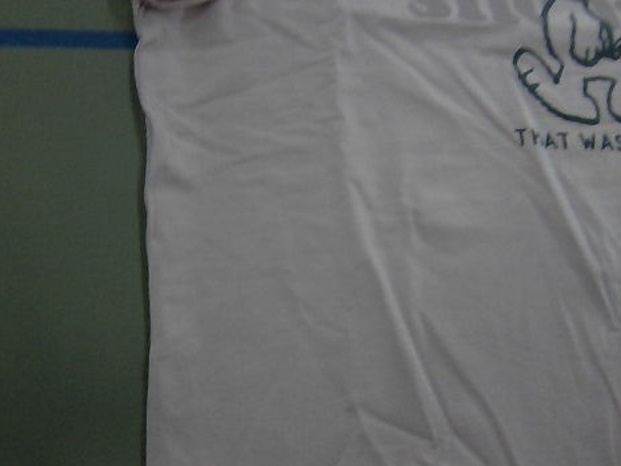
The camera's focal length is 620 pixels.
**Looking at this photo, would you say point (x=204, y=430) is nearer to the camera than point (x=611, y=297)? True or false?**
true

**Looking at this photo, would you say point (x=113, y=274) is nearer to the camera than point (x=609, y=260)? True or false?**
true

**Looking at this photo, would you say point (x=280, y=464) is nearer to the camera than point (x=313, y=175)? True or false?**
true

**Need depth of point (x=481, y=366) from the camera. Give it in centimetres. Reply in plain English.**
30 centimeters from the camera.

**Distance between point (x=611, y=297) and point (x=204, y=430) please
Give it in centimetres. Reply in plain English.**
Best guess: 22 centimeters.

